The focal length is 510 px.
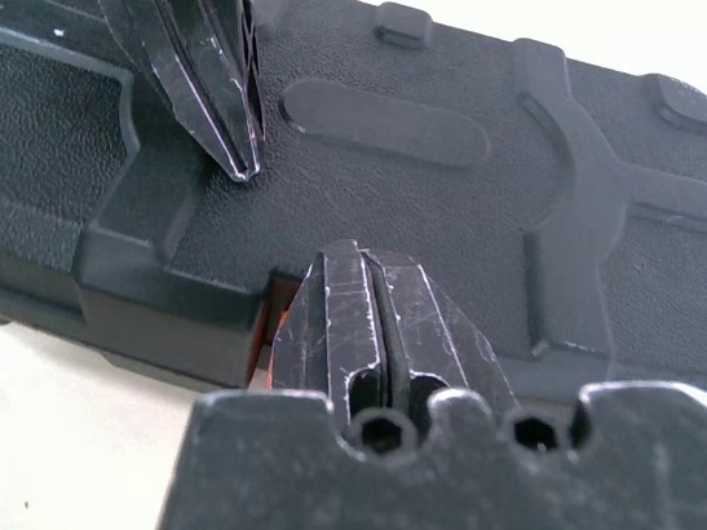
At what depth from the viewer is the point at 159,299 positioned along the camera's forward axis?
0.371ft

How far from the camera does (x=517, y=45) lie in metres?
0.180

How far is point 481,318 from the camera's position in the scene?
0.385 ft

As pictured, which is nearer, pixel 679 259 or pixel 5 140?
pixel 5 140

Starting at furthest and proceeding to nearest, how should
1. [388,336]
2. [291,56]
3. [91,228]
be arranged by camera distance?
1. [291,56]
2. [91,228]
3. [388,336]

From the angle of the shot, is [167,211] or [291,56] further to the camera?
[291,56]

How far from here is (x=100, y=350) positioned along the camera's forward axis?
13.7 centimetres

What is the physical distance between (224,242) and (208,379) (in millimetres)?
40

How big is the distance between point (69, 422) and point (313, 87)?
116mm

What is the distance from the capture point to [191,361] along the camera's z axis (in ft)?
0.427

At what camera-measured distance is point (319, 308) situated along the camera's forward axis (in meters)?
0.074

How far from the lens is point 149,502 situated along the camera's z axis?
0.130 m

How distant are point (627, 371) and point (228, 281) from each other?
9.2 centimetres

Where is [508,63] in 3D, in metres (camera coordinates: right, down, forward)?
(0.053, -0.069, 0.175)

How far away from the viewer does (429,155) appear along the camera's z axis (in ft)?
0.476

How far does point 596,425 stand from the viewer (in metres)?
0.048

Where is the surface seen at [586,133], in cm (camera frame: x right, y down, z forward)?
(7.4, -4.2, 16.4)

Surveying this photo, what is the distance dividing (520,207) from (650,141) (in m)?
0.065

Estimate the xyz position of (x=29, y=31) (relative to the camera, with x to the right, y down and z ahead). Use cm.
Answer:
(-9.3, -6.7, 13.8)

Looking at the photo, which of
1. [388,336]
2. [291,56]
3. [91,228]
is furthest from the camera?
[291,56]

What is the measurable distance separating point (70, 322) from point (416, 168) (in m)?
0.101

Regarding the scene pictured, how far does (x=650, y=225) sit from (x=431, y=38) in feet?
0.298

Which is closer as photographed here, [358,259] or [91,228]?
[358,259]
